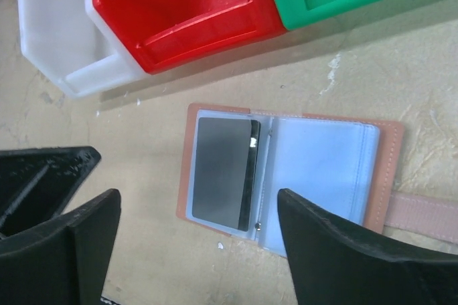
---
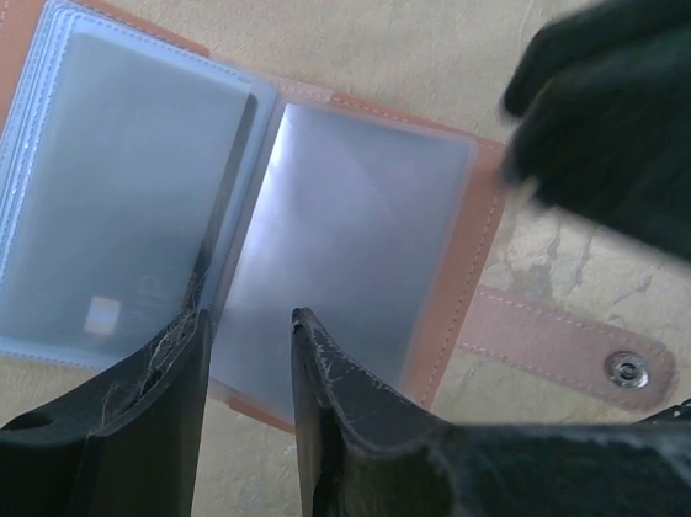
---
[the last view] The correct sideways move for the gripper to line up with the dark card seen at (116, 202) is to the left.
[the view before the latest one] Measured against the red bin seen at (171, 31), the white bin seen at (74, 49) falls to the left in the image.
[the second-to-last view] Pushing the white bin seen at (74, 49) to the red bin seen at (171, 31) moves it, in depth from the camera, closer
